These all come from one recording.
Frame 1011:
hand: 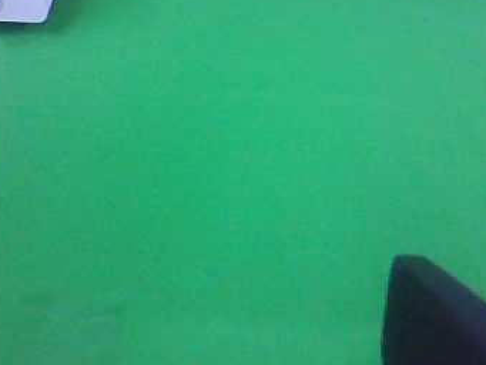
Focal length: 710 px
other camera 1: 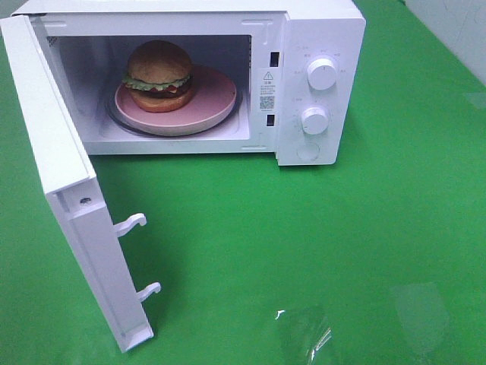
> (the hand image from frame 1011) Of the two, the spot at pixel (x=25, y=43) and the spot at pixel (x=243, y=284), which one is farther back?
The spot at pixel (x=25, y=43) is further.
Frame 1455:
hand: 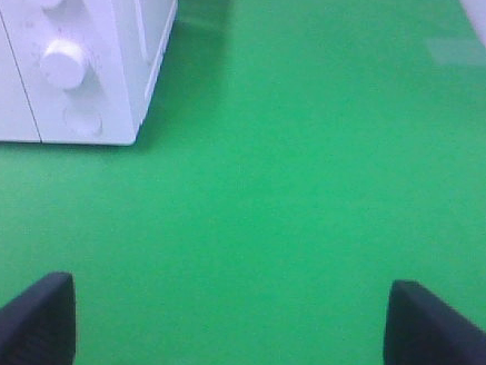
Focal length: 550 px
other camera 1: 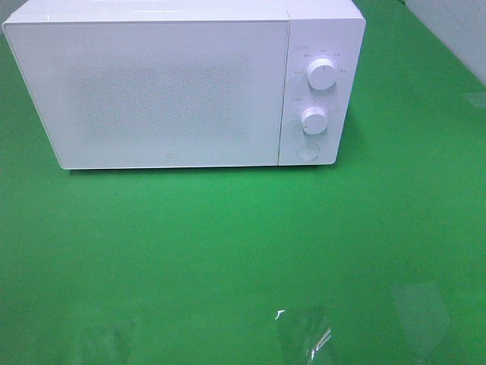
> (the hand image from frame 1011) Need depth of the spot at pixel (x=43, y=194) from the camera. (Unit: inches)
That's 17.0 inches.
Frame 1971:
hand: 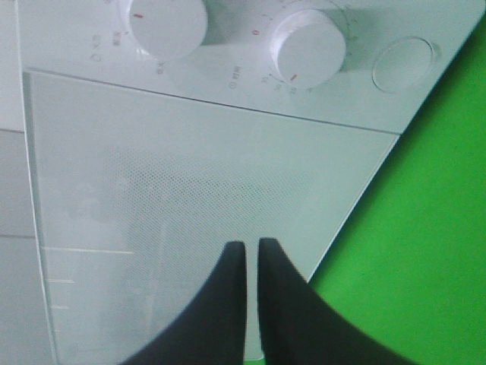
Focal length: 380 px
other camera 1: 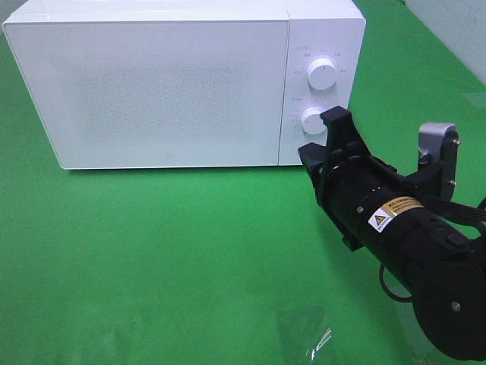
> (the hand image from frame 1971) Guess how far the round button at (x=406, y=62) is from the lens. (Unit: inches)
The camera is 8.5 inches from the round button at (x=406, y=62).
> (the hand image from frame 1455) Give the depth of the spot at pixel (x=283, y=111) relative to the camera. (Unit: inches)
Somewhere near 23.5 inches.
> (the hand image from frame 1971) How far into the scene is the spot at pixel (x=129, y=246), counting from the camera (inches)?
It's about 12.1 inches away.
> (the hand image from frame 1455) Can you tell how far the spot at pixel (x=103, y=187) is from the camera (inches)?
Somewhere near 20.3 inches.
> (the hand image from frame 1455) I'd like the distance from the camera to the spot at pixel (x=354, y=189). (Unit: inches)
It's about 20.4 inches away.
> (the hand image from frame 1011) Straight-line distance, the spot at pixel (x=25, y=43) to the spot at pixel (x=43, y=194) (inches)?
Straight line: 5.6 inches.
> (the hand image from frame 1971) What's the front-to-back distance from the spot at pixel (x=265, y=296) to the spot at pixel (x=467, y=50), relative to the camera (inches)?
The spot at pixel (x=467, y=50) sits 5.8 inches further back.
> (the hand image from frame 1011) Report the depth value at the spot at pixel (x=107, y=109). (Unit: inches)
Close to 18.8 inches.
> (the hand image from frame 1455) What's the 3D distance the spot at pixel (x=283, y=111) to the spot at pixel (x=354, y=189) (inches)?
Roughly 5.1 inches.
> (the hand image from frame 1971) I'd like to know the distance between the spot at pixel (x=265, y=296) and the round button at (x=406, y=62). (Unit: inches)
About 7.1 inches.
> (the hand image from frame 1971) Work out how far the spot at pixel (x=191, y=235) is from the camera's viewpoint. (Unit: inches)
Looks like 12.0 inches.
